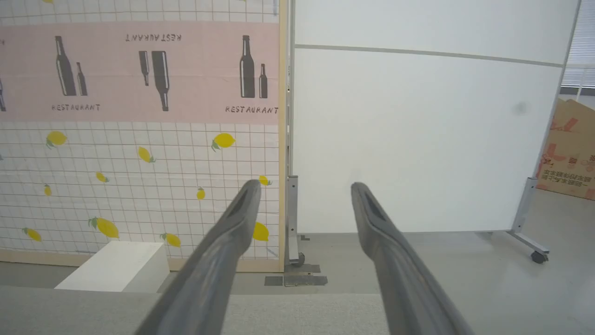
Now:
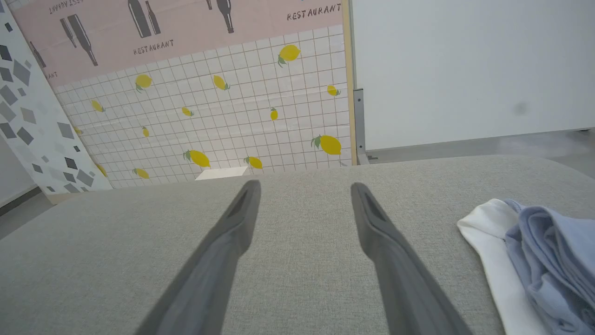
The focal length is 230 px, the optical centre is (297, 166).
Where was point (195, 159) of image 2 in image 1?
[102, 228]
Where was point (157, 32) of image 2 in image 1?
[83, 94]
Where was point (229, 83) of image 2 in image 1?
[155, 157]
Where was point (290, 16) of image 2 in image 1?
[228, 109]
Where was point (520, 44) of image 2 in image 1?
[431, 158]
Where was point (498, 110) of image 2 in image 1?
[413, 210]
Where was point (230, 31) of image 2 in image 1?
[165, 110]
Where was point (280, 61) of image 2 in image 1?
[214, 146]
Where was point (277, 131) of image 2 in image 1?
[202, 211]
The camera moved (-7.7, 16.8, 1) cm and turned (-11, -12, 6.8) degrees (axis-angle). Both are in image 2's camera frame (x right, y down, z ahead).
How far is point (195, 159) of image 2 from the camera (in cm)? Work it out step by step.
In image 1: (102, 228)
Lens distortion: too large to triangulate
Estimated depth: about 105.4 cm
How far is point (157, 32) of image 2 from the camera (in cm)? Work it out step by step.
In image 1: (83, 94)
Lens distortion: too large to triangulate
Estimated depth: about 80.8 cm
